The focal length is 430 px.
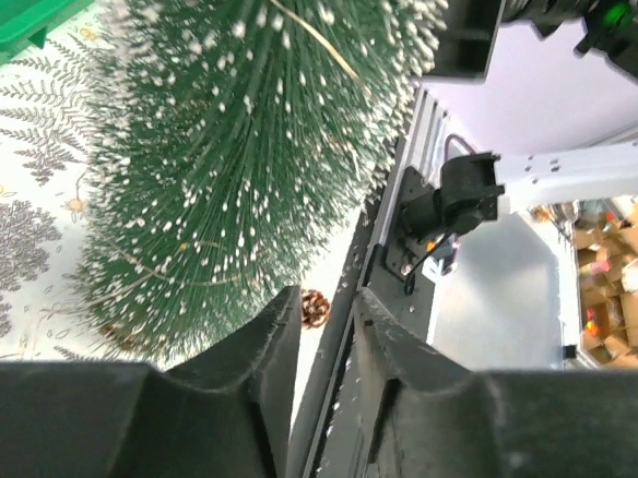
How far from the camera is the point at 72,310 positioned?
0.331 m

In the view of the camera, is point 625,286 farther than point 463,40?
Yes

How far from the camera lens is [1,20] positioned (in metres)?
0.366

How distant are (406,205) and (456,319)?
187 mm

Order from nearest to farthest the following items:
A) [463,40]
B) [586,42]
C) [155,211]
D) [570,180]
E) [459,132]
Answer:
[155,211], [463,40], [586,42], [570,180], [459,132]

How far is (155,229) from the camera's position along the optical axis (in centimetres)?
14.6

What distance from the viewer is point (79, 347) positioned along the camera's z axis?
32.6 cm

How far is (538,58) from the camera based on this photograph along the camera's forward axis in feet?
2.277

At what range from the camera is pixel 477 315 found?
0.672 meters

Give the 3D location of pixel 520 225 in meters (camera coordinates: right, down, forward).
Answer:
(0.424, -0.029, 0.880)

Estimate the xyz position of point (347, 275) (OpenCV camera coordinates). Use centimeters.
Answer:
(3.6, 4.6, 53.2)

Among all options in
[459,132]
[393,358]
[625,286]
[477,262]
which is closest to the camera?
[393,358]

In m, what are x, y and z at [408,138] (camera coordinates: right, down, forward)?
(0.150, -0.170, 0.712)

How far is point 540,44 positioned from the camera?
2.218 ft

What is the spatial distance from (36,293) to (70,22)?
0.260 meters

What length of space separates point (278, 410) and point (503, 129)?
33.51 inches

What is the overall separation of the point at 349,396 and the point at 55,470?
0.467m

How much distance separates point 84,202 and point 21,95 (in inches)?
4.02

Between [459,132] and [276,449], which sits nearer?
[276,449]

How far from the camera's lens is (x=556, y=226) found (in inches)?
39.38

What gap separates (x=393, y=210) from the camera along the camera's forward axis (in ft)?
2.025

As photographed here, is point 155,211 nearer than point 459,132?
Yes

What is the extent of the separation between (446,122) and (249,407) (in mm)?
831
